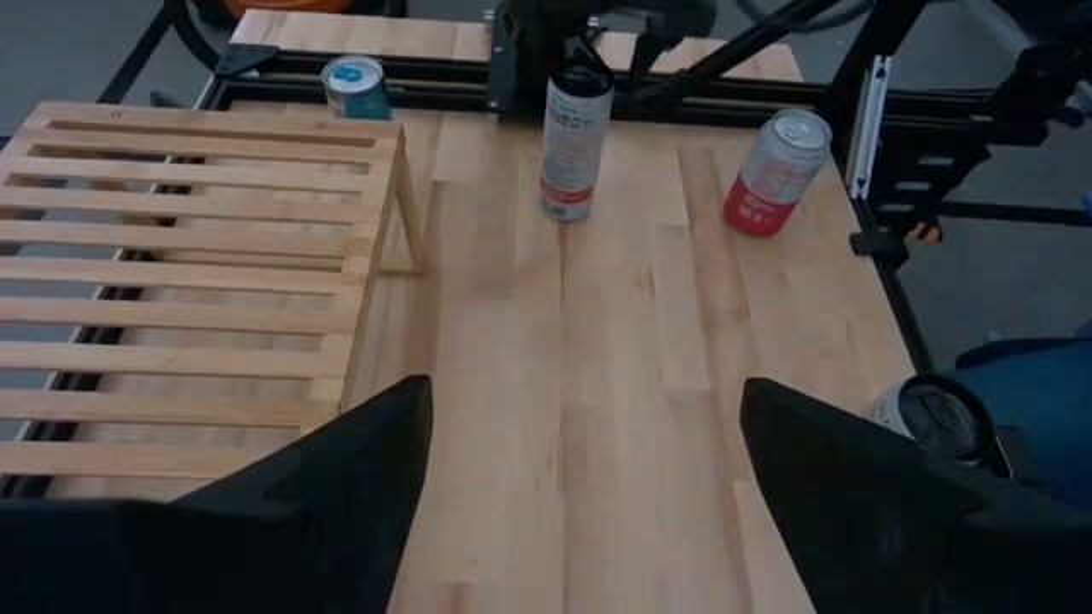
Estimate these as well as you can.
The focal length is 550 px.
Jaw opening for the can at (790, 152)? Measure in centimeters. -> 6 cm, roughly.
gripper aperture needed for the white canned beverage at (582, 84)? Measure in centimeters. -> Roughly 5 cm.
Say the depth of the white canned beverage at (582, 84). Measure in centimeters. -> Around 46 cm.
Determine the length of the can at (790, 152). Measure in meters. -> Maybe 0.13 m.
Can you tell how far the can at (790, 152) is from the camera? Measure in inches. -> It's roughly 19 in from the lens.
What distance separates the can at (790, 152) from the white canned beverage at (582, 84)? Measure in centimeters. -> About 20 cm.
